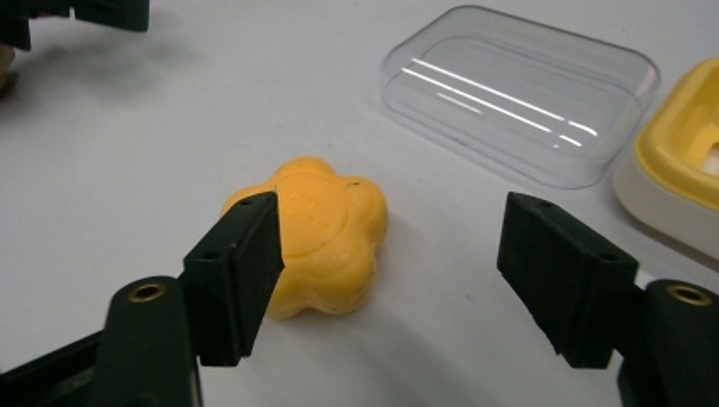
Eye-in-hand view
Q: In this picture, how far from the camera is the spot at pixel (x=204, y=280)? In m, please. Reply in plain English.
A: Along the camera's viewing axis, the spot at pixel (x=204, y=280) is 0.068 meters out.
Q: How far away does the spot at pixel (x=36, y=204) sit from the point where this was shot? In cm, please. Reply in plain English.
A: Measured from the camera, the spot at pixel (x=36, y=204) is 19.1 centimeters away.
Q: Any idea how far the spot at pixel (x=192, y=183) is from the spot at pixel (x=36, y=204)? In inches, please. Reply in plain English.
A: Taking depth into account, the spot at pixel (x=192, y=183) and the spot at pixel (x=36, y=204) are 3.3 inches apart.
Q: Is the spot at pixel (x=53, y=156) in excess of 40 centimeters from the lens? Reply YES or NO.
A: NO
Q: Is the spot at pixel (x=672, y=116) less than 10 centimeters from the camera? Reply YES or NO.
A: NO
